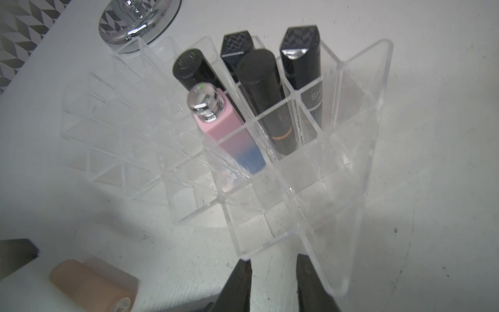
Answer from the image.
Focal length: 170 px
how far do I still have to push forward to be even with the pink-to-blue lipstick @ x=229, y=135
Measured along the approach axis, the fingertips are short of the pink-to-blue lipstick @ x=229, y=135 by 3.0 centimeters.
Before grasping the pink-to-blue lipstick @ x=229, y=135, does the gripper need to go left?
yes
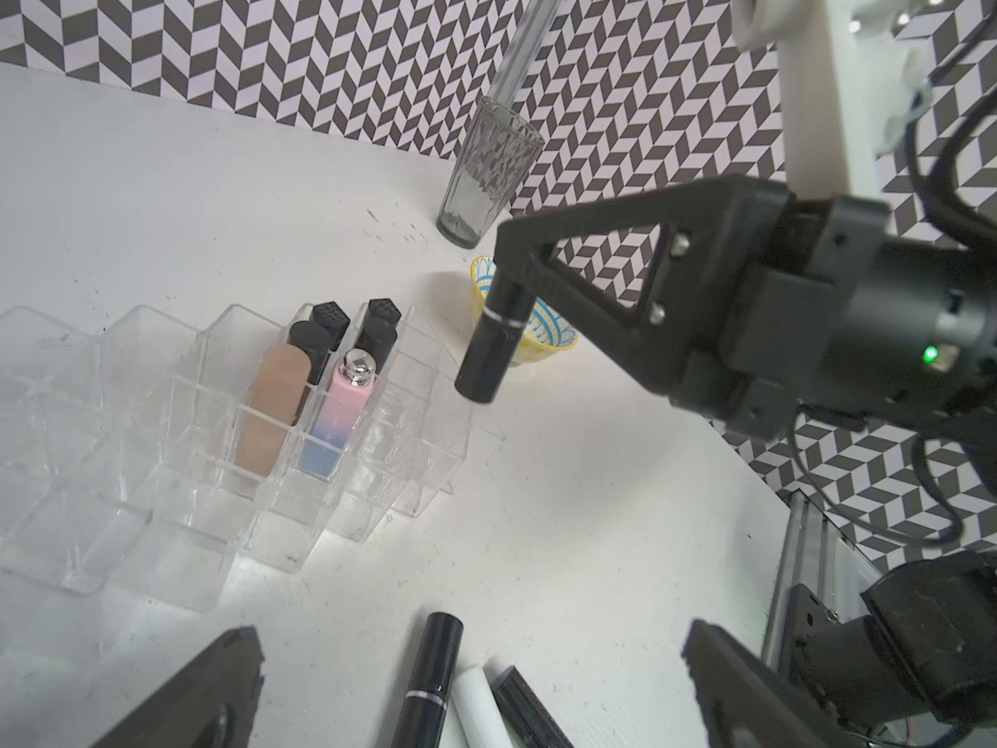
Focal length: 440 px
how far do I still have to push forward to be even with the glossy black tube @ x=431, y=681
Measured along the approach axis, the fingertips are short of the glossy black tube @ x=431, y=681 by 6.5 centimeters.
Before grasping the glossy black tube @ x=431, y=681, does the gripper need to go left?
yes
